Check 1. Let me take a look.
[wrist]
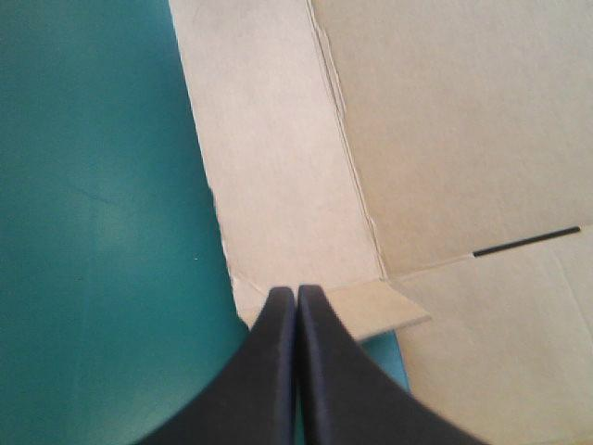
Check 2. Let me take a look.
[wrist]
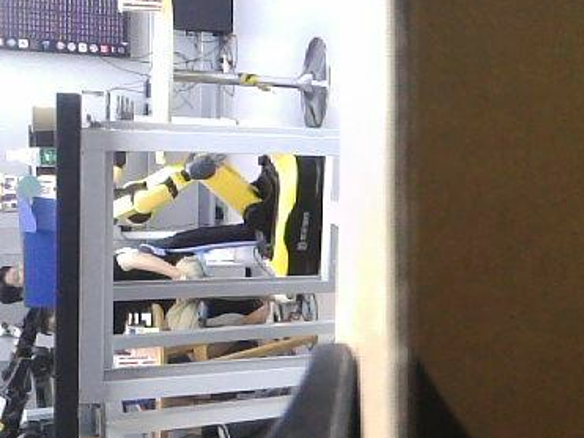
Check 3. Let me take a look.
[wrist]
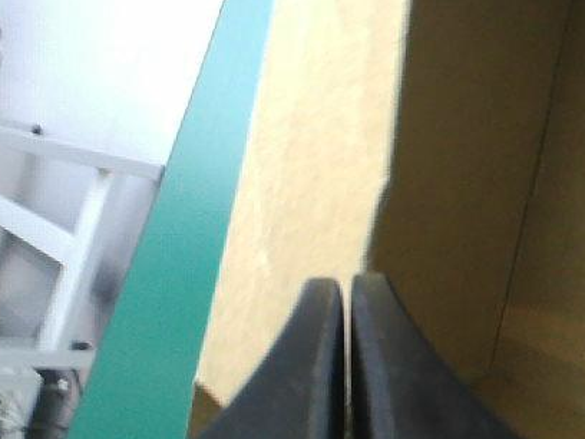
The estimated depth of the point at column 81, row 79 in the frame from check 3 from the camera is 2653 millimetres.
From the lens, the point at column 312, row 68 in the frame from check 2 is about 3695 millimetres away.
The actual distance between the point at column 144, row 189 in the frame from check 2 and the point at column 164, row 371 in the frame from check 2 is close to 1557 millimetres.
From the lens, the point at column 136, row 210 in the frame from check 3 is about 2165 millimetres away.
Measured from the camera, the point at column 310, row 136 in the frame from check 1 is 354 millimetres away.
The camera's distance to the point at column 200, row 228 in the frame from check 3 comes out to 622 millimetres.
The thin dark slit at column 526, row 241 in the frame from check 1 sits 303 millimetres from the camera.
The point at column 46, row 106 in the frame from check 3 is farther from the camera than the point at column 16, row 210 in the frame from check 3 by 394 millimetres.
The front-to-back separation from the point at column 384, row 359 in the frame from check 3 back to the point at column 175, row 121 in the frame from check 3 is 2050 millimetres.
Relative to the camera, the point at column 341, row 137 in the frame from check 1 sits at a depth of 352 millimetres.
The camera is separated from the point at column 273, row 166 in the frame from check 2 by 3575 millimetres.
